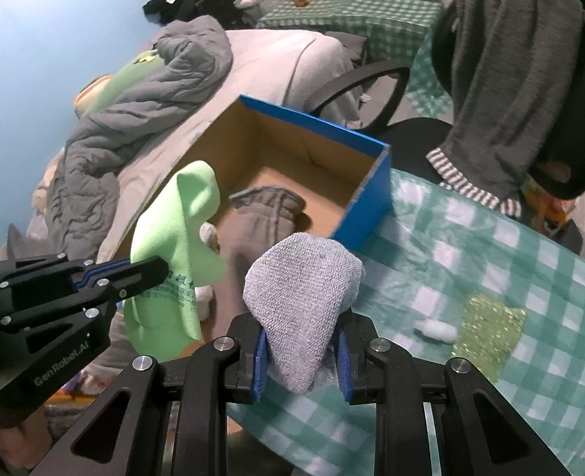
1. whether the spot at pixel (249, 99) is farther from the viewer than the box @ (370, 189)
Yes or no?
Yes.
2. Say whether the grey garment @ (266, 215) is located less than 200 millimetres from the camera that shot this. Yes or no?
No.
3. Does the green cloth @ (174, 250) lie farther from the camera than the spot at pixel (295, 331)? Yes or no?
Yes.
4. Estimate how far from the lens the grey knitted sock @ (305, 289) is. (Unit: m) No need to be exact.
0.09
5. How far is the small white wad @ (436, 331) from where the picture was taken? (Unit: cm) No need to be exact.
24
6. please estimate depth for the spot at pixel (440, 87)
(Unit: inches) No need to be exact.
43
